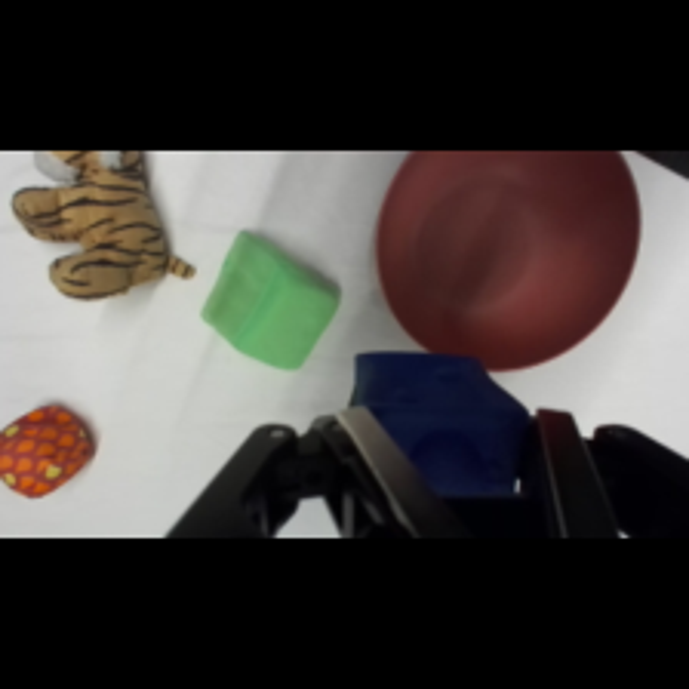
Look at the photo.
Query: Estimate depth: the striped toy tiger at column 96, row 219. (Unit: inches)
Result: 9.8 in
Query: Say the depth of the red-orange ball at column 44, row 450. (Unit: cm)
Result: 29.5 cm
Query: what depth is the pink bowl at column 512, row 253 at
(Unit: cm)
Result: 30.1 cm
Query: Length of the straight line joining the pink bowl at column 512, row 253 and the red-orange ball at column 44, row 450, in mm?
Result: 406 mm
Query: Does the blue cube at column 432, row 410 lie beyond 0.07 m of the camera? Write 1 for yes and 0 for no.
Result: 1
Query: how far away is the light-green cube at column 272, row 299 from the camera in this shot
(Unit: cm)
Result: 26.8 cm
